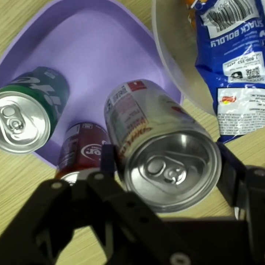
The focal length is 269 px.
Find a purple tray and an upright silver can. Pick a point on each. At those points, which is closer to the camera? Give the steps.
Purple tray: at (96, 47), depth: about 29.3 cm
Upright silver can: at (158, 143), depth: about 13.7 cm
Depths: 13.7 < 29.3
Closer: upright silver can
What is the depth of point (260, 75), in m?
0.216
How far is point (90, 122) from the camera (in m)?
0.321
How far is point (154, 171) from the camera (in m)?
0.143
